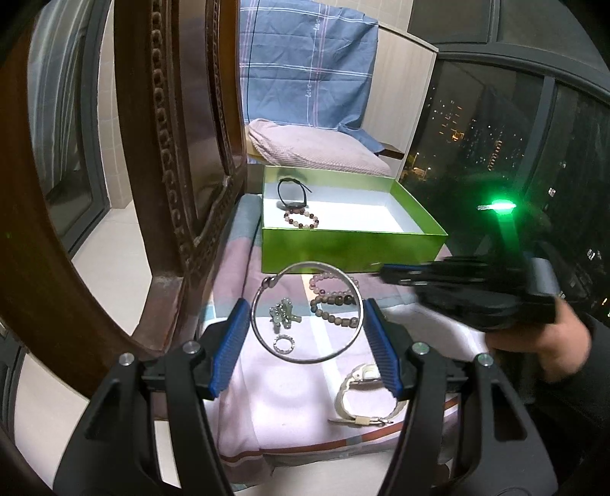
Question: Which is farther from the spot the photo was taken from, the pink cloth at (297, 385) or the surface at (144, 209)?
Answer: the pink cloth at (297, 385)

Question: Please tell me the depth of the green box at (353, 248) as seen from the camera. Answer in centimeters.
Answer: 29.8 cm

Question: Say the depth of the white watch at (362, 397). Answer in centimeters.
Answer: 18.6 cm

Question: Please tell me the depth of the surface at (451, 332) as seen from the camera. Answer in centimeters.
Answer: 25.8 cm

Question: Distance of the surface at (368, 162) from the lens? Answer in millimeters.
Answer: 529 mm

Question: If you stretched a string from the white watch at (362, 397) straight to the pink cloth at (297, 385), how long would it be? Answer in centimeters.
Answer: 6.5 cm

